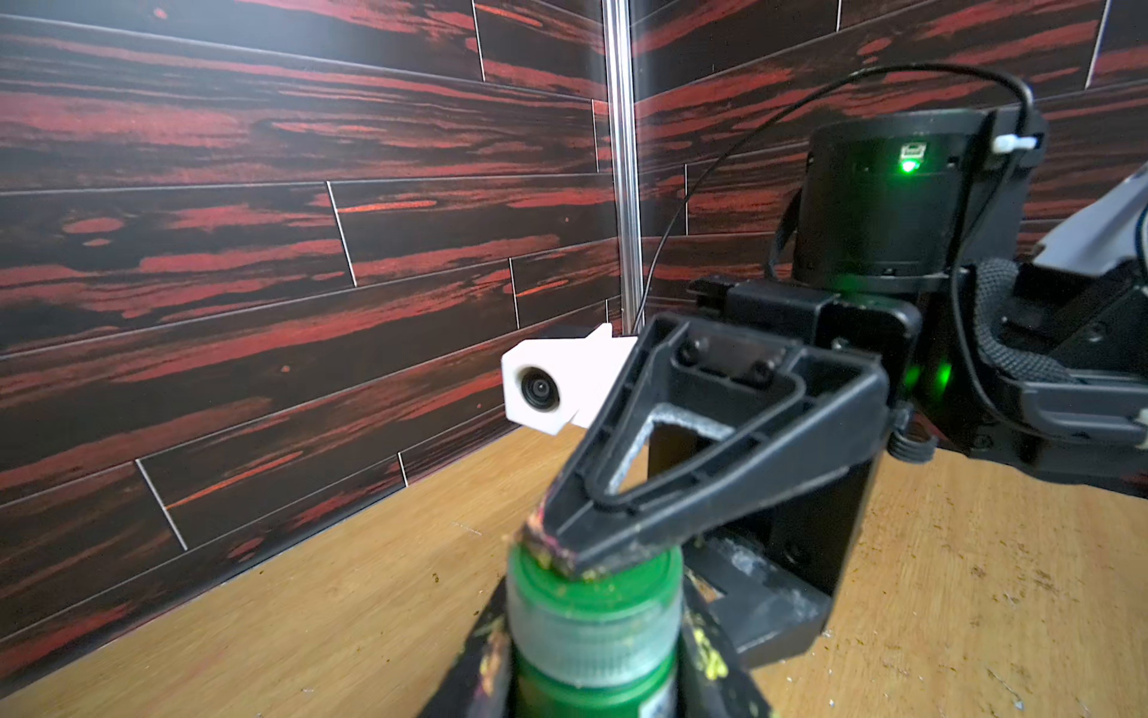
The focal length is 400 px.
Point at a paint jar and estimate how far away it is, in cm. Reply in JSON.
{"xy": [592, 681], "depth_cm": 6.6}
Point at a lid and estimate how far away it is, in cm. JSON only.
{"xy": [598, 588], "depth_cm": 7.0}
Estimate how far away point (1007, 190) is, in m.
0.132
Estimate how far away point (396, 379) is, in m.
0.538
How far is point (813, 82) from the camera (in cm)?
53.6
